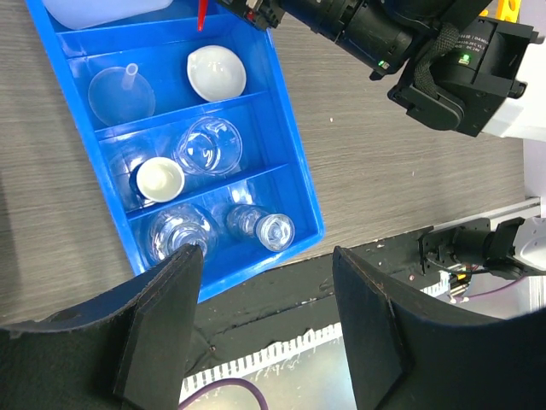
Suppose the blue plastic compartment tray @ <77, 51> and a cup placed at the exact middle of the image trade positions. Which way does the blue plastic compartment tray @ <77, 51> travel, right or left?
right
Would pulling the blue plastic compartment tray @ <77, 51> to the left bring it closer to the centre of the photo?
no
